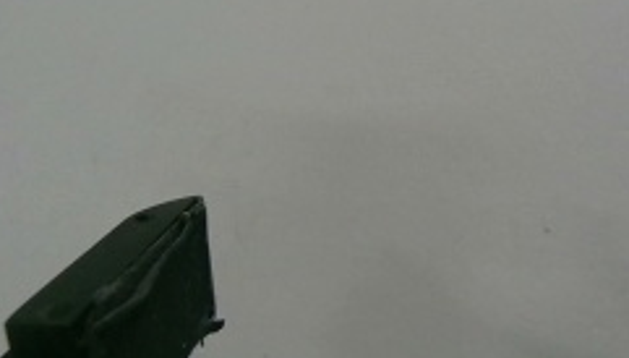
- pixel <468, 257> z distance from camera: 5.4in.
- pixel <126, 171> z-depth: 6.7in.
- pixel <486, 218> range from camera: 5.7in.
- pixel <348, 134> / pixel <486, 218> distance: 1.9in.
